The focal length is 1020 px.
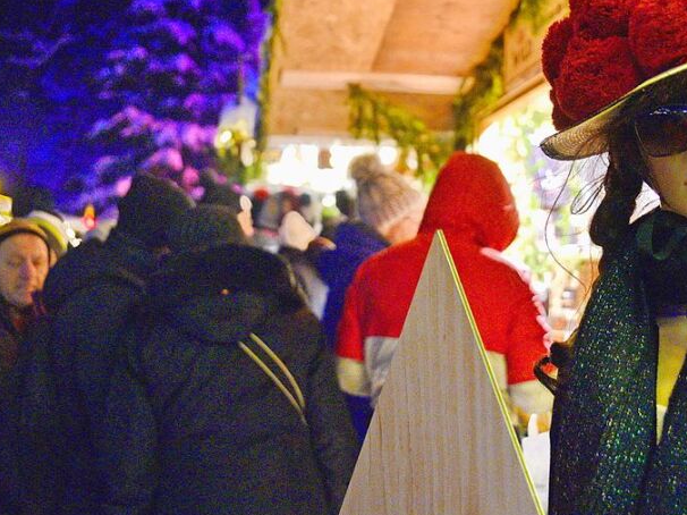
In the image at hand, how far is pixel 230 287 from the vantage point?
3.10 metres

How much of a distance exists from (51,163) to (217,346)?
978 inches

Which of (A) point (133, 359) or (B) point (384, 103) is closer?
(A) point (133, 359)

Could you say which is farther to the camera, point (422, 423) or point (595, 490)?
point (595, 490)

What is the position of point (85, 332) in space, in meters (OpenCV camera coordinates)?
(-0.84, 0.24, 3.28)

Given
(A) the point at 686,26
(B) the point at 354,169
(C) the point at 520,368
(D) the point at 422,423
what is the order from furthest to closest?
(B) the point at 354,169 → (C) the point at 520,368 → (A) the point at 686,26 → (D) the point at 422,423

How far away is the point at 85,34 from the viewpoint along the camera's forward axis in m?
26.2

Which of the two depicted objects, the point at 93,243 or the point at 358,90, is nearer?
the point at 93,243

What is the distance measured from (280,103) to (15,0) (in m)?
21.1

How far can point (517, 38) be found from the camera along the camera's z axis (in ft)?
19.9

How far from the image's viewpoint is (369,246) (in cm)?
536

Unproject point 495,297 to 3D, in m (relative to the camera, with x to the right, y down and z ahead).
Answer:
(0.58, 0.15, 3.93)

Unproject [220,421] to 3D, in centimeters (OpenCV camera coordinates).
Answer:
(-36, 48, 300)

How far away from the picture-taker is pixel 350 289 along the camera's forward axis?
14.4ft

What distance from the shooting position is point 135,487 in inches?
119

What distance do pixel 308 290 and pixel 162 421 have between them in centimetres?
325

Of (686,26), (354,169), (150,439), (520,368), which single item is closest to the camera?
(686,26)

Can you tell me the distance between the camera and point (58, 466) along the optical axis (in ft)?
11.3

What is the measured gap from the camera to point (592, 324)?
1799 mm

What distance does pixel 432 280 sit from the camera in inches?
51.6

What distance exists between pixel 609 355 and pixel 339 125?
616 cm

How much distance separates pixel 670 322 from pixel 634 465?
303 mm

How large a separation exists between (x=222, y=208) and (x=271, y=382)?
23.7 inches
